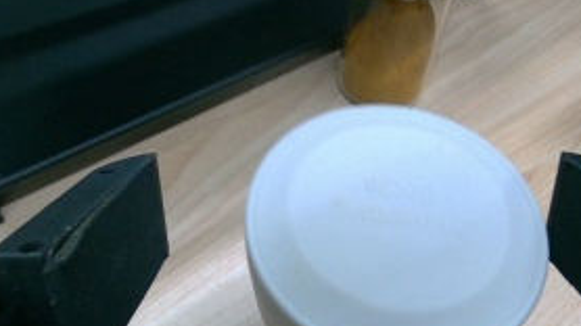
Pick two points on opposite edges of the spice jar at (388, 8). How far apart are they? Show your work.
Real span ~ 5.0 cm
Endpoints: (351, 0), (443, 20)
Span in the image = sqrt((443 - 351)**2 + (20 - 0)**2) = 94 px
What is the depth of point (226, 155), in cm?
24.7
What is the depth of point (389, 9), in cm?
23.2
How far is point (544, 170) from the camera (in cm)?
25.8
